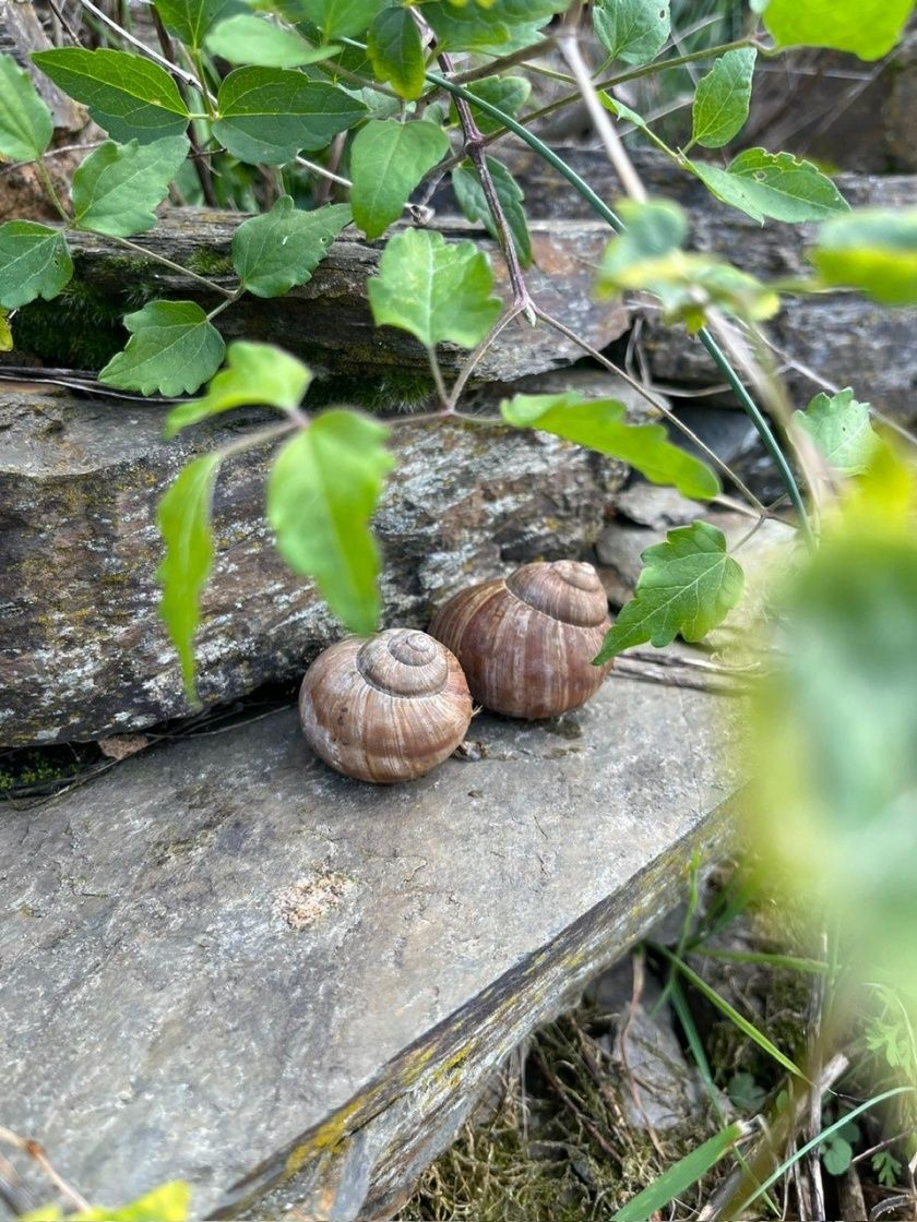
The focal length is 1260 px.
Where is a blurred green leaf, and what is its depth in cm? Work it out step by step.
Position in the image: (612, 438)
Edge pixels: (502, 400), (718, 481)
Span in pixels = √((718 − 502)² + (481 − 400)²) = 231 px
True span ≈ 4.7 cm
Depth = focal length × true span ÷ span in pixels = 1260 × 4.7 ÷ 231 = 25.6 cm
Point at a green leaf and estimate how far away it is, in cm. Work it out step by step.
Position in the image: (186, 556)
Edge pixels: (189, 698), (195, 458)
Span in pixels = √((195 − 189)² + (698 − 458)²) = 240 px
True span ≈ 4.6 cm
Depth = focal length × true span ÷ span in pixels = 1260 × 4.6 ÷ 240 = 24.1 cm
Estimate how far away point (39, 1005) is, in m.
0.335
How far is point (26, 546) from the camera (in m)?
0.376
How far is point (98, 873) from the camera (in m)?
0.375
